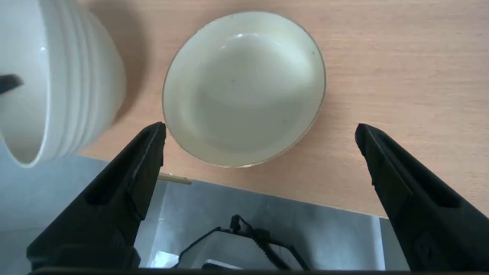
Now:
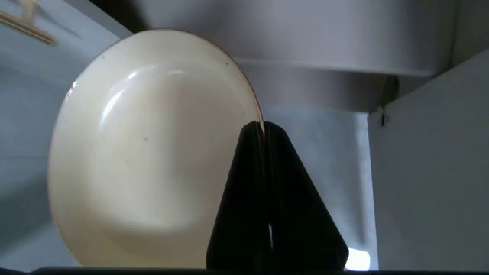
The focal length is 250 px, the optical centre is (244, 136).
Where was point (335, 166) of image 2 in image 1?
[358, 238]
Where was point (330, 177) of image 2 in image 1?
[355, 247]
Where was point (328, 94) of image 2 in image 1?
hidden
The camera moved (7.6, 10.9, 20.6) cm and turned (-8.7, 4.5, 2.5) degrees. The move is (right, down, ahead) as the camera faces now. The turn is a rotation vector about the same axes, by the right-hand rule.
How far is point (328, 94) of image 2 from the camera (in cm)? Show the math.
Same point in image 1: hidden, so can't triangulate
Depth by eye ≈ 60.9 cm
